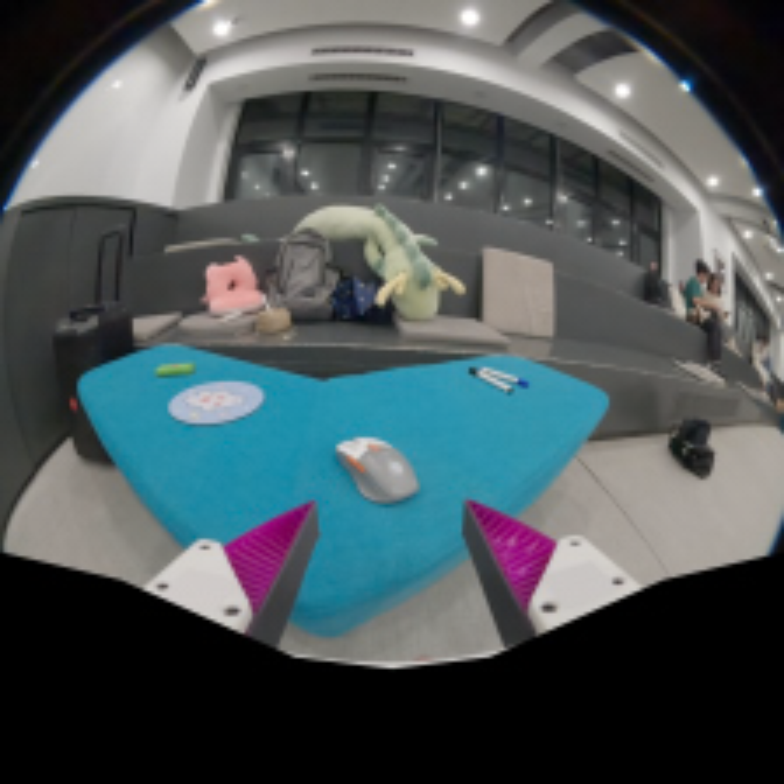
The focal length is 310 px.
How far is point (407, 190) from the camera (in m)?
2.568
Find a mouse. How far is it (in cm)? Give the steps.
Pixel: (376, 467)
Edges: (354, 483), (401, 452)
Size in pixels = √((401 - 354)² + (483 - 452)²) = 56 px
Physical size ≈ 6.6 cm
Depth = focal length × physical size / size in pixels = 310 × 6.6 / 56 = 36.5 cm
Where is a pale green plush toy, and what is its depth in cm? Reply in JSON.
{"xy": [372, 257], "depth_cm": 139.0}
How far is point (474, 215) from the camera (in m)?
1.921
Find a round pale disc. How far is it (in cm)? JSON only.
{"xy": [215, 404], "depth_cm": 51.0}
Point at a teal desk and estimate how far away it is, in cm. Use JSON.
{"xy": [211, 474], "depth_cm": 33.3}
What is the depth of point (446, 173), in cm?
253.5
